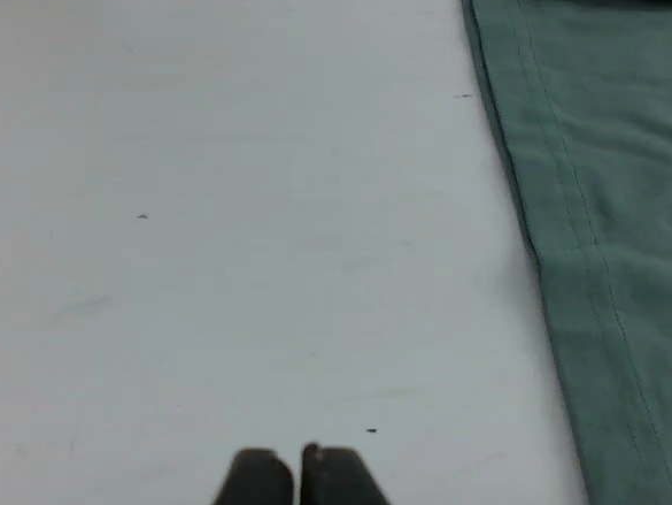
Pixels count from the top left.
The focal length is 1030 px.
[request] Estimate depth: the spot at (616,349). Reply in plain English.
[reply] The estimated depth of the spot at (616,349) from the camera is 31.2 cm.
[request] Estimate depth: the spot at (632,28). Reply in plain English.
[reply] The estimated depth of the spot at (632,28) from the camera is 46.2 cm.
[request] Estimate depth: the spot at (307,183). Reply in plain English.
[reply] The estimated depth of the spot at (307,183) from the camera is 38.1 cm.
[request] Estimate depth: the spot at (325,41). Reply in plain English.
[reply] The estimated depth of the spot at (325,41) from the camera is 46.3 cm.
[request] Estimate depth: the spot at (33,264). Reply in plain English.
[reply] The estimated depth of the spot at (33,264) from the camera is 34.9 cm.
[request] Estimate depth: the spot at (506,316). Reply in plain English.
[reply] The estimated depth of the spot at (506,316) from the camera is 32.6 cm.
